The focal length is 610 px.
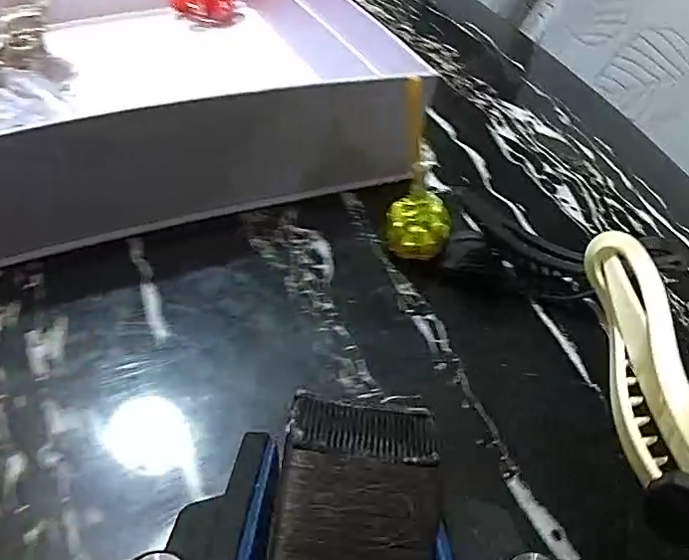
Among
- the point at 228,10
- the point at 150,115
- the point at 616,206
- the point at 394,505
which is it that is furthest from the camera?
the point at 228,10

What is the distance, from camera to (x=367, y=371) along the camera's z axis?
0.212 meters

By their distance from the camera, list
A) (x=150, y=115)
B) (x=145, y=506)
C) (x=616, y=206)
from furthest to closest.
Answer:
(x=616, y=206) > (x=150, y=115) > (x=145, y=506)

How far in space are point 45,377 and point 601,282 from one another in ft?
0.582

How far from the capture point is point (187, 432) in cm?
18.3

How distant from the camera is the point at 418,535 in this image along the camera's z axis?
0.088m

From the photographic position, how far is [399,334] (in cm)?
22.7

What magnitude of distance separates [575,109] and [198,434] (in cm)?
34.6

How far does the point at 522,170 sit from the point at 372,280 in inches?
5.23

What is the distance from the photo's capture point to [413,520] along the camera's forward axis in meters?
0.089

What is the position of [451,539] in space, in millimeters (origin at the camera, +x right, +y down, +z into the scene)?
(17, 40, 87)

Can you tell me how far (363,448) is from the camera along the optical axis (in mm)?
95

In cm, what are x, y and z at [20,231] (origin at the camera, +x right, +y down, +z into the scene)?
(-12.1, -1.9, 20.6)

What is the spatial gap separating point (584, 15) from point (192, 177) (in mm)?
472

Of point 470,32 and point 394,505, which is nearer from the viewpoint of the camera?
point 394,505

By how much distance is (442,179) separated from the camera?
30.2 centimetres

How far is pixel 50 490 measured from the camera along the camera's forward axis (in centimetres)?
15.9

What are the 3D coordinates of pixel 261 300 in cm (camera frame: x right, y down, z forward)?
(-3.1, 0.8, 22.6)

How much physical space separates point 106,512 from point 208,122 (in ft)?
0.459

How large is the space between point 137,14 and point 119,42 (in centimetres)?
4.4

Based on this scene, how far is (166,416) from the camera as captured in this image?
185 millimetres

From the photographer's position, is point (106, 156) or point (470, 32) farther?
point (470, 32)
